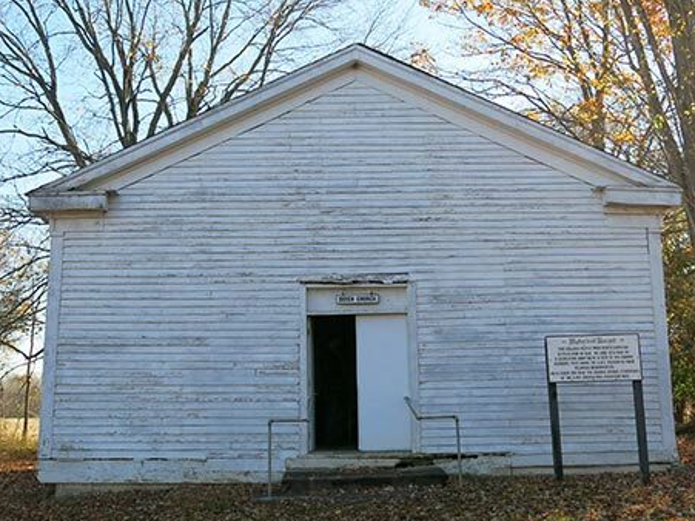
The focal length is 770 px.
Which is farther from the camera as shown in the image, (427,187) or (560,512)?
(427,187)

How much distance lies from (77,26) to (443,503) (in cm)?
1997

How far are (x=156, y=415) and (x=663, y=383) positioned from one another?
23.0 feet

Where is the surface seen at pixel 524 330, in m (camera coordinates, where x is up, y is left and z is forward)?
(-0.98, -2.49, 10.86)

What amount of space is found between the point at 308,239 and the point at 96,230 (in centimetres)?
306

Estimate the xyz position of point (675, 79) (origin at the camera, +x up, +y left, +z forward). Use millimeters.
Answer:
(3740, -6779, 15887)

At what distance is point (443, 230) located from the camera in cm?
1107

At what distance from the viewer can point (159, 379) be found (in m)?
10.8

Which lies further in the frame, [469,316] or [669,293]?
[669,293]

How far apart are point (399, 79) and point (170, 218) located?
154 inches

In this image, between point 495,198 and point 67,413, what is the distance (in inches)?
264

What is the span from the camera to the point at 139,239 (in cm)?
1110

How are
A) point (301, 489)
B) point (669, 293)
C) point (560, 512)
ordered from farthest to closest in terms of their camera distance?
point (669, 293)
point (301, 489)
point (560, 512)

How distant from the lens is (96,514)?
935cm

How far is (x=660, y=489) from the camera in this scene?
364 inches

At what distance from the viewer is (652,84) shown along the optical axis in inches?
636

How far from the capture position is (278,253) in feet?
36.3

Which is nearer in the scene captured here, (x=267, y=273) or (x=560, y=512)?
(x=560, y=512)

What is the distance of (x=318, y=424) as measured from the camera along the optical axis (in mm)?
14171

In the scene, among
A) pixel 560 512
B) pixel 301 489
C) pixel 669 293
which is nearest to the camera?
pixel 560 512

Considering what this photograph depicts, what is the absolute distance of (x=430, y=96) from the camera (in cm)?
1135

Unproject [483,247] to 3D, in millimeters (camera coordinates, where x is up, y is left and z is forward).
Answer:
(188, -1933, 11024)

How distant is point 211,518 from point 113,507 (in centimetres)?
170
